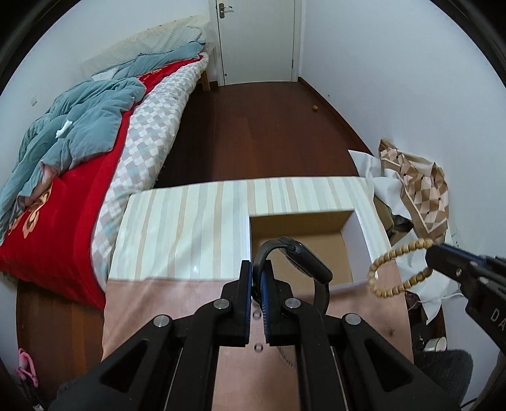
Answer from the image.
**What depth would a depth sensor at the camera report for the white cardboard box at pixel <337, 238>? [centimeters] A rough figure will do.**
33 cm

